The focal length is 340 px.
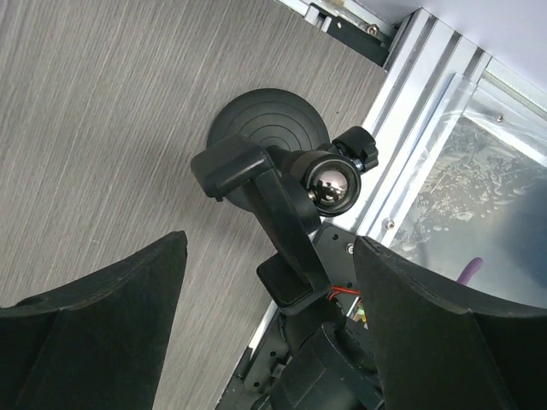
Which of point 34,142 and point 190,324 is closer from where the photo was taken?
point 34,142

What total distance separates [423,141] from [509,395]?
31.0 centimetres

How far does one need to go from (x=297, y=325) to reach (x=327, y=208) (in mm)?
194

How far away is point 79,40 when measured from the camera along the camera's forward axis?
0.264 meters

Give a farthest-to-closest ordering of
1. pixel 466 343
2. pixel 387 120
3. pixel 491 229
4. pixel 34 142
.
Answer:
pixel 491 229
pixel 387 120
pixel 34 142
pixel 466 343

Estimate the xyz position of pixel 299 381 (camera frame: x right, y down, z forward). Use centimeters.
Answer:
(1.7, 12.2, 22.9)

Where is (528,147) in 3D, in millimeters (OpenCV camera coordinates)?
(270, -61, 353)

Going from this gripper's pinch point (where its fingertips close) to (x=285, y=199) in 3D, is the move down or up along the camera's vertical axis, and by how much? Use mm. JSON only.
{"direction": "up", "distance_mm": 20}

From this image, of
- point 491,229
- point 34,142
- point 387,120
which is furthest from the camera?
point 491,229

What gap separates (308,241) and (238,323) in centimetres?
24.2

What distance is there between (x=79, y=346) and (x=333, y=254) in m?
0.287

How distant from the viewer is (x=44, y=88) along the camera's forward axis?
0.267 meters

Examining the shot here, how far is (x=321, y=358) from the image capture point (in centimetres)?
22.6

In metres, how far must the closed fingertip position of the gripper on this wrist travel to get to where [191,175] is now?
0.175

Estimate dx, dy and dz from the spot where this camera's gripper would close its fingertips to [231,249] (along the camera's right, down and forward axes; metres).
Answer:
(-0.039, 0.026, 0.174)

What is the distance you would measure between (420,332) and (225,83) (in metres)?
0.261

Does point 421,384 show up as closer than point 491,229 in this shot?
Yes

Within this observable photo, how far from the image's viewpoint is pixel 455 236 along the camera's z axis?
0.363 meters

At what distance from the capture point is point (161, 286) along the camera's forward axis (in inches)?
4.65

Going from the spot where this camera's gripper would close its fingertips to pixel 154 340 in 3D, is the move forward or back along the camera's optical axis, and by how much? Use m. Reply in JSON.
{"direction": "back", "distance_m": 0.038}

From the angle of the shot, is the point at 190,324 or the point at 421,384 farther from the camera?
the point at 190,324

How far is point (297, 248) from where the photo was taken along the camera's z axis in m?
0.130

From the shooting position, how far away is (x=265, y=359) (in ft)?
1.154

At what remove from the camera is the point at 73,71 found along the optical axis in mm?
268

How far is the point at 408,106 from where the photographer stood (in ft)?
1.056

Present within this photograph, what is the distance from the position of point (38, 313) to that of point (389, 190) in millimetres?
322

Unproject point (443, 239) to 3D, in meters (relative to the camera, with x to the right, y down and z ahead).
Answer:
(0.183, 0.038, 0.361)
